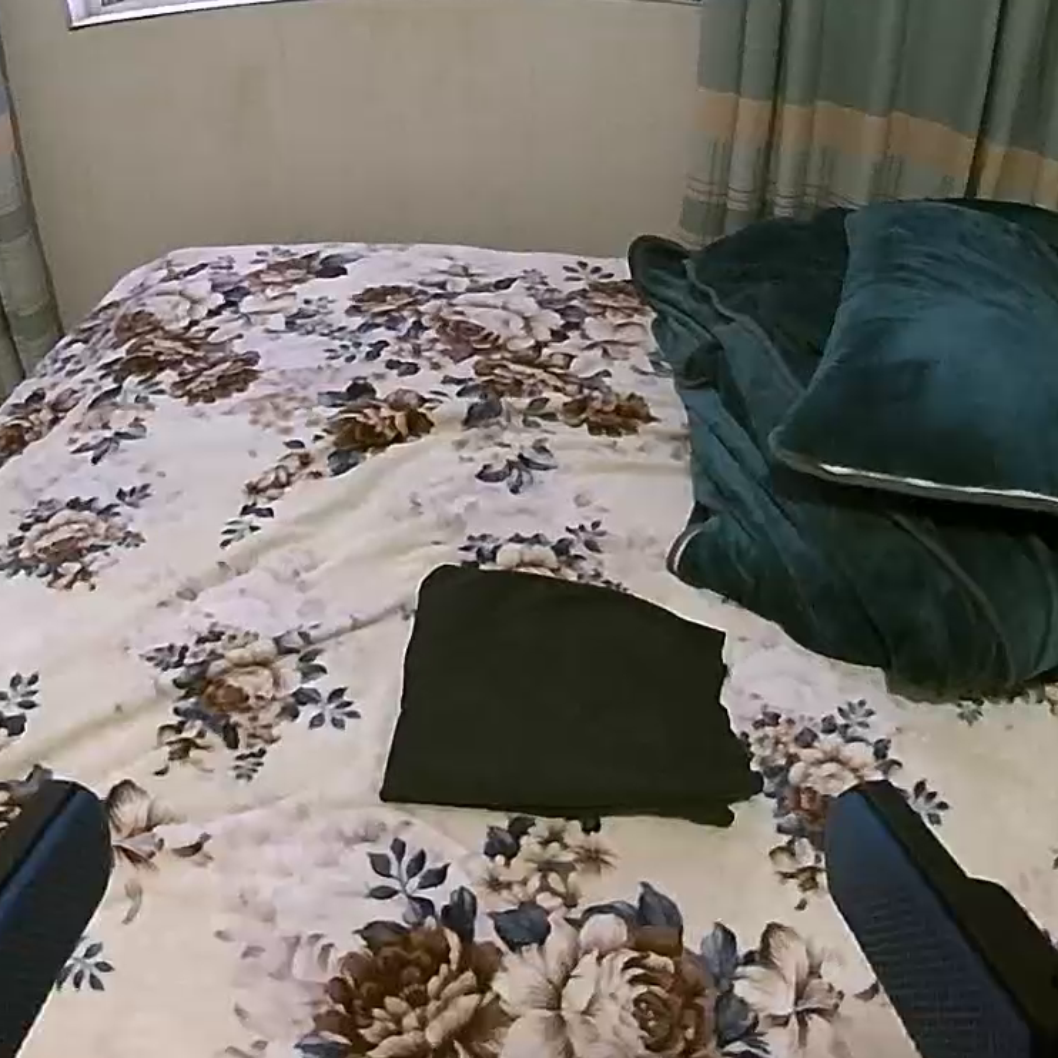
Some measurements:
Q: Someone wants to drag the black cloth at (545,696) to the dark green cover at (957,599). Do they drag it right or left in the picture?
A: right
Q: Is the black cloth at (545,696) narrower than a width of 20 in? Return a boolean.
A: true
